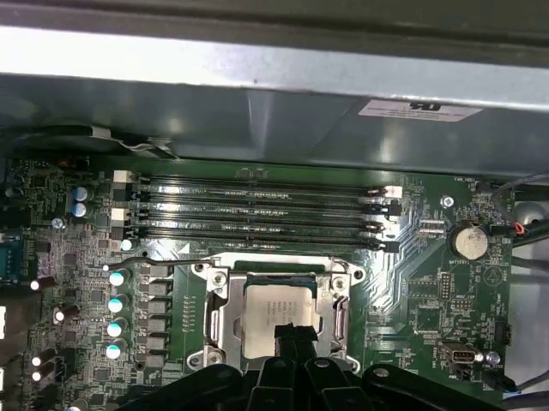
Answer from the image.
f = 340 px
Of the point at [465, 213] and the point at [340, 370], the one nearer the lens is the point at [340, 370].
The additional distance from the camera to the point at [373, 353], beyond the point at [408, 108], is 11.4 cm.
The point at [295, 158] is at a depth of 18.4 cm.
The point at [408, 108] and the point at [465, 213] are 14.5 cm apart.
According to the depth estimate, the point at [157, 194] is 19.7 cm from the camera.
